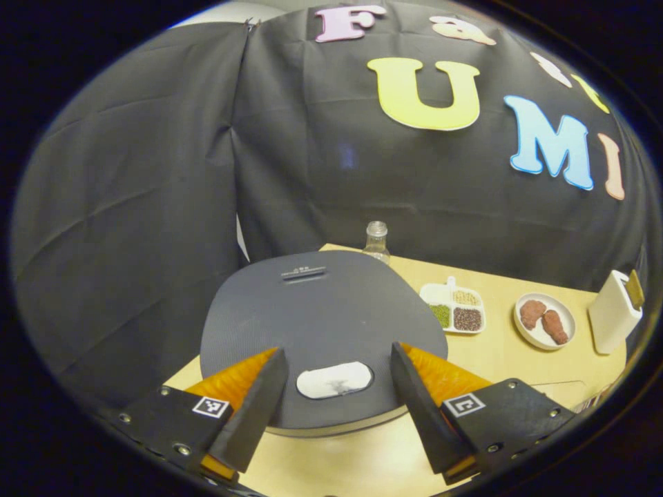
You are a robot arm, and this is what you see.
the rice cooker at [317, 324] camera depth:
0.18 m
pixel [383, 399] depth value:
0.11 m
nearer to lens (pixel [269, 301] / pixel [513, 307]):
Pixel [269, 301]
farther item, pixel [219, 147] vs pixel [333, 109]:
Pixel [219, 147]
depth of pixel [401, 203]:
0.63 m
